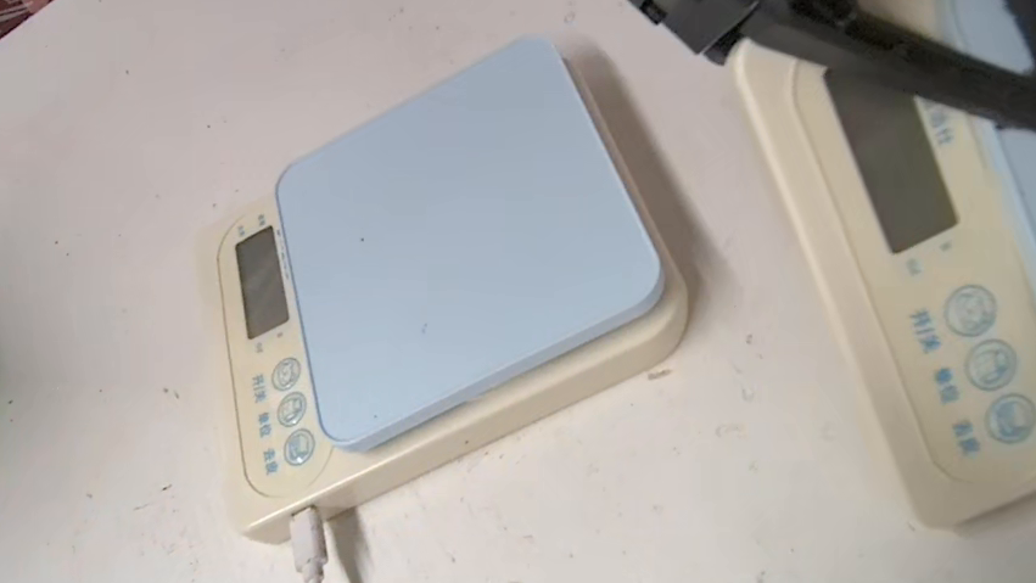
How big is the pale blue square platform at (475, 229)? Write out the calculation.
Actual size ≈ 12.3 cm
Edges: (300, 316), (613, 161)
Size in the image = sqrt((613 - 300)^2 + (316 - 161)^2) = 349 px
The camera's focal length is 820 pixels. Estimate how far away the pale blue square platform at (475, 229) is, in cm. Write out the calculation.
Depth = focal length * actual size / size in the image = 820 * 12.3 / 349 = 28.9 cm
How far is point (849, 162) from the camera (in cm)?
20.5
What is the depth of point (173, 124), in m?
0.422
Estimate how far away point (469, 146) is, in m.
0.305
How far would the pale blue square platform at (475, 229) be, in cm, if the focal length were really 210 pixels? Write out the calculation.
Depth = focal length * actual size / size in the image = 210 * 12.3 / 349 = 7.4 cm
